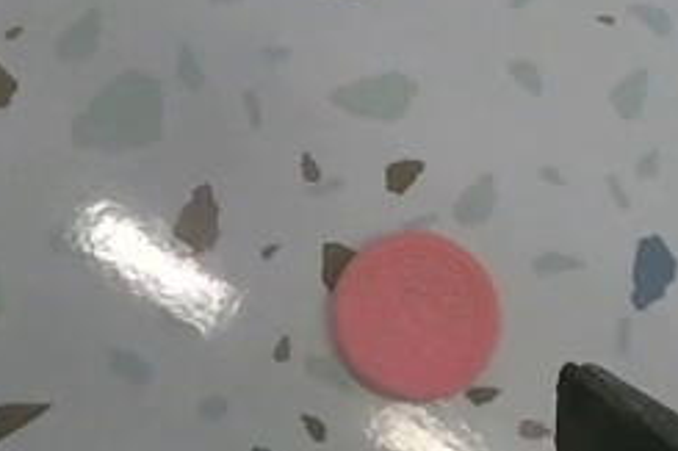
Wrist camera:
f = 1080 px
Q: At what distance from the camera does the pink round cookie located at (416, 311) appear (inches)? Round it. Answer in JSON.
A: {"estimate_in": 11}
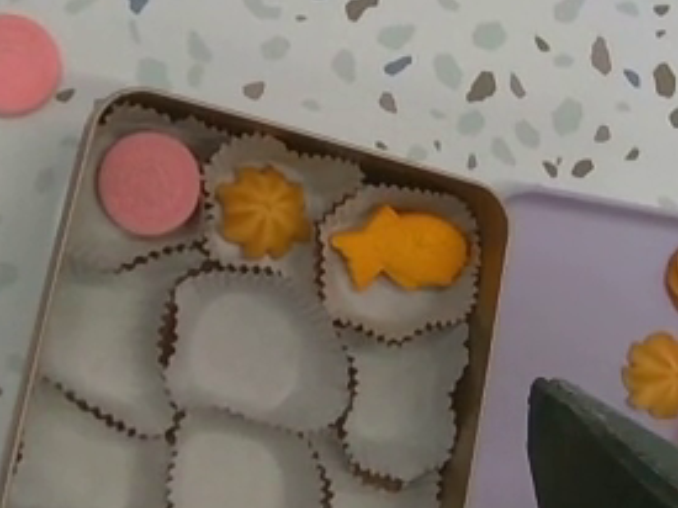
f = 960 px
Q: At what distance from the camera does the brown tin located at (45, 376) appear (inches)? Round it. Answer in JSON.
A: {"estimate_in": 16}
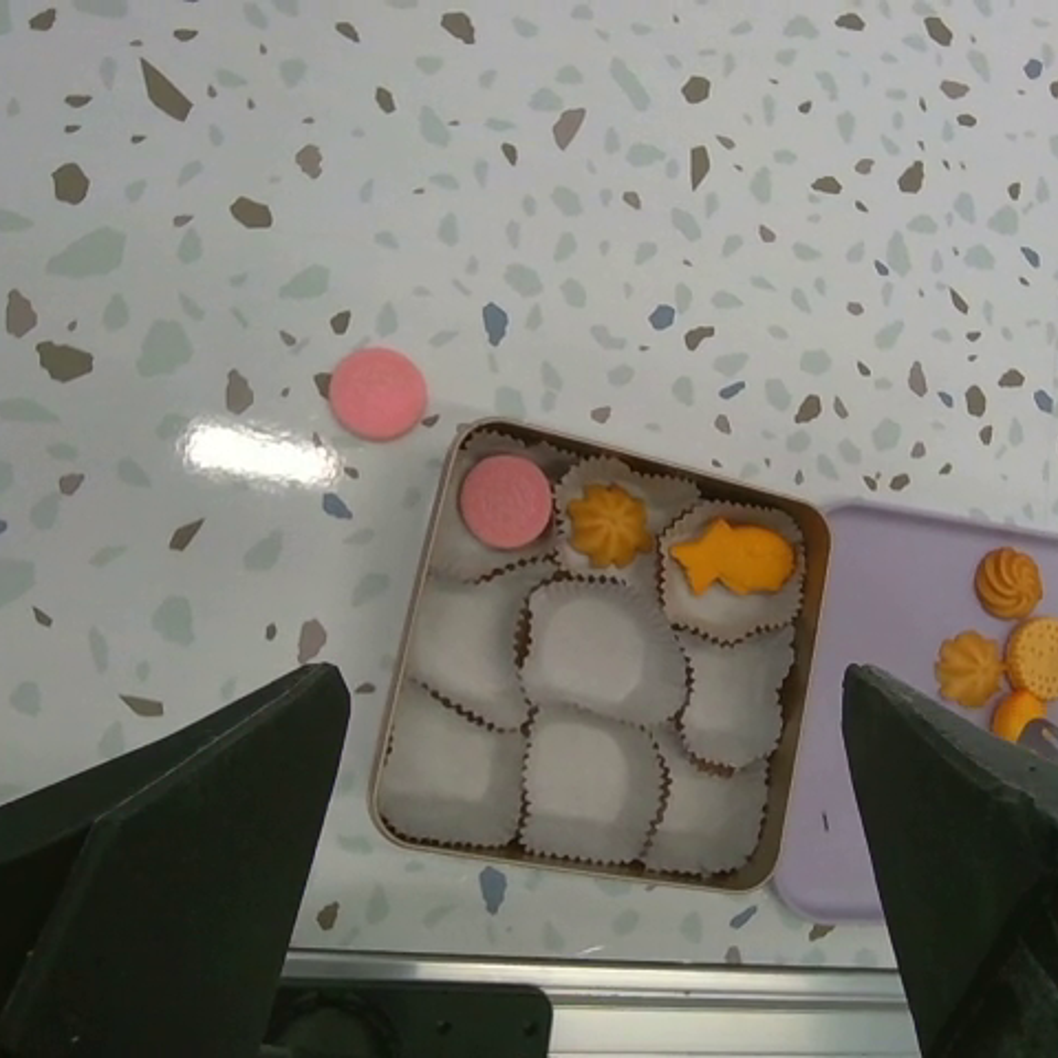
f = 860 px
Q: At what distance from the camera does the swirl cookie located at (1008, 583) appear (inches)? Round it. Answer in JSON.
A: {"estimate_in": 19}
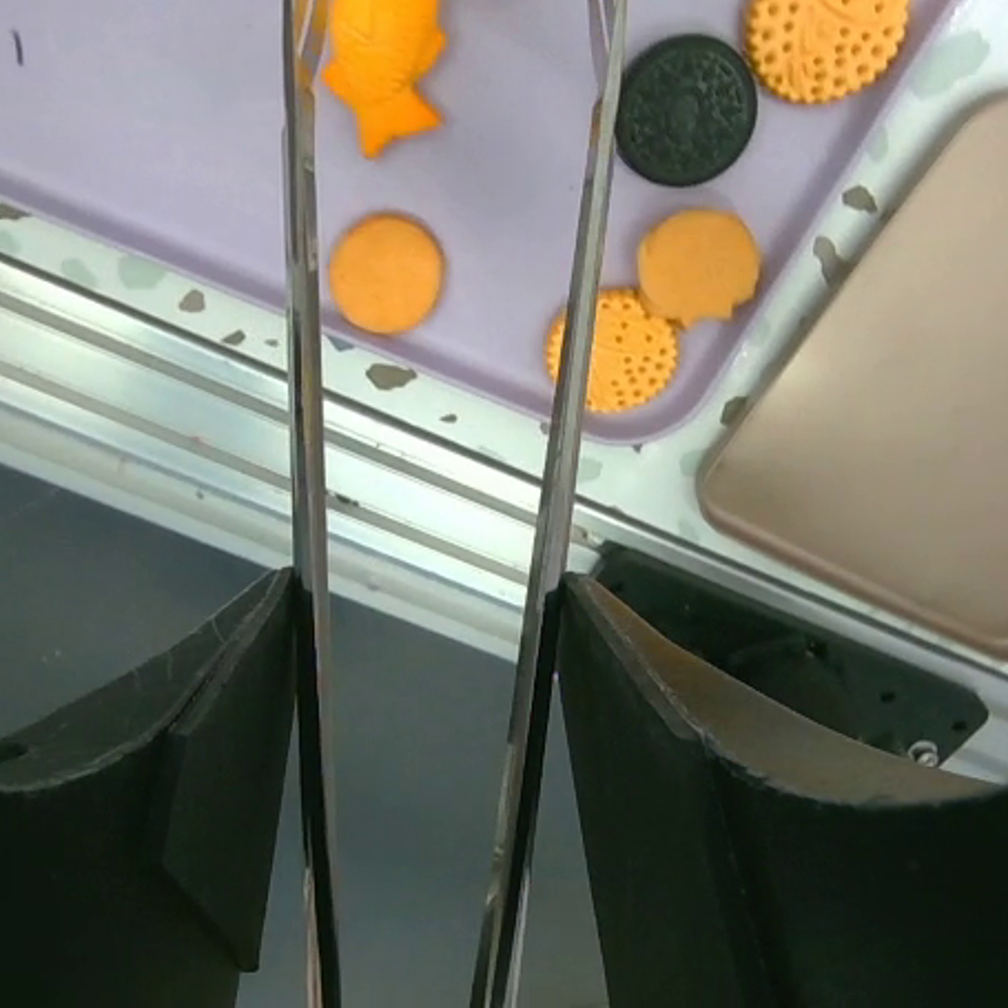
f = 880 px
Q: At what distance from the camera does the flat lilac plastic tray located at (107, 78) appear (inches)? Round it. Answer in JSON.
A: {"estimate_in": 12}
